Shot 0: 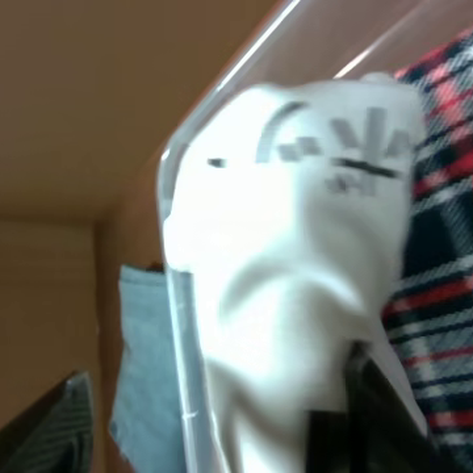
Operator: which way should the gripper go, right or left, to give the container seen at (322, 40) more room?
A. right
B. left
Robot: B.
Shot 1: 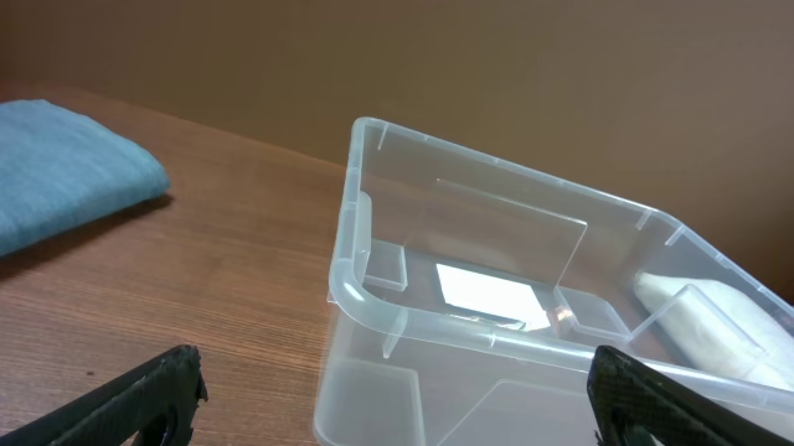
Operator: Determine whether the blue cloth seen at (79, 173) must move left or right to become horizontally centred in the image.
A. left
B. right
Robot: B.
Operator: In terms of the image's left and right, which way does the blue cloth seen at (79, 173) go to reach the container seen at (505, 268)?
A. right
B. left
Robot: A.
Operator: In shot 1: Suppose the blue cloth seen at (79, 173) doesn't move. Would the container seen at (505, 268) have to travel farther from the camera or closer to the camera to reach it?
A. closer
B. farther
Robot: A.
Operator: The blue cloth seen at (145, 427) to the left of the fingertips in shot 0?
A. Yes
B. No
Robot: A.
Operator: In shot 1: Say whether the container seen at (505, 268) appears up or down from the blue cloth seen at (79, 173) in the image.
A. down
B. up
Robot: A.
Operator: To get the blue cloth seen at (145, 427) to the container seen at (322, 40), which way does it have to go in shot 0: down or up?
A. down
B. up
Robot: B.
